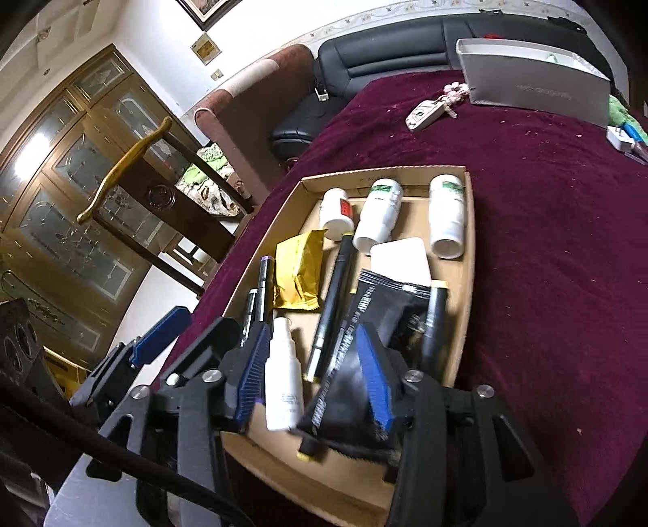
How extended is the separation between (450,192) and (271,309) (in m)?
0.199

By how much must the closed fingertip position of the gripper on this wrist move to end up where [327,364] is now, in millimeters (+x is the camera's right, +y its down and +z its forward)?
(12, 41, 58)

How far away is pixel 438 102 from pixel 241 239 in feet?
1.246

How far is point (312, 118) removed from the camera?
1.150 meters

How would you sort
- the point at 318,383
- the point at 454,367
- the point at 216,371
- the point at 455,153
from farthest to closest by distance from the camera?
1. the point at 455,153
2. the point at 318,383
3. the point at 454,367
4. the point at 216,371

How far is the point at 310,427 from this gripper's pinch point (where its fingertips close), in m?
0.064

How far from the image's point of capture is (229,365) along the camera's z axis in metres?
0.083

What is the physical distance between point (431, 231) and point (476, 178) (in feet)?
0.376

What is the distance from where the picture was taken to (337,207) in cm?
24.5

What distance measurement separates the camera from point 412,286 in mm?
161

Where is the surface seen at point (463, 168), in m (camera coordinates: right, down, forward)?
(0.143, -0.091, 0.189)

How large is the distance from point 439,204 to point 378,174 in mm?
81

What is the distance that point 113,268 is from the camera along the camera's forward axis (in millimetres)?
2196

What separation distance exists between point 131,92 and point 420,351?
342.3cm

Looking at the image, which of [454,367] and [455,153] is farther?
[455,153]

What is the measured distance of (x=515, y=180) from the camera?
193 mm

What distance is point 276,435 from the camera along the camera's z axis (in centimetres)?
17.5

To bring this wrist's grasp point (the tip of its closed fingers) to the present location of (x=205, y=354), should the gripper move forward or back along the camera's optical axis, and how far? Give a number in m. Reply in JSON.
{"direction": "back", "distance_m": 0.021}

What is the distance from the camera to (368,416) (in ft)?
0.395

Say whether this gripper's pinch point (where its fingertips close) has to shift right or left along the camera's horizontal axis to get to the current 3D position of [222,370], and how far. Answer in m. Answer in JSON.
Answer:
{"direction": "left", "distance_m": 0.033}

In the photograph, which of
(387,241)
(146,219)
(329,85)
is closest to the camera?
(387,241)

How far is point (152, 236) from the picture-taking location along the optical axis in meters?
2.523

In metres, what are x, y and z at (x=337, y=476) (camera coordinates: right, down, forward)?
(0.019, 0.154, 0.135)

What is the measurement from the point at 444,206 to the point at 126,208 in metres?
3.097

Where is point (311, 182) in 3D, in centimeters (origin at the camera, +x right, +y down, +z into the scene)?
(0.1, -10.4, 29.7)

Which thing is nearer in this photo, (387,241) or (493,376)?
(493,376)

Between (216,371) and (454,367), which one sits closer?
(216,371)
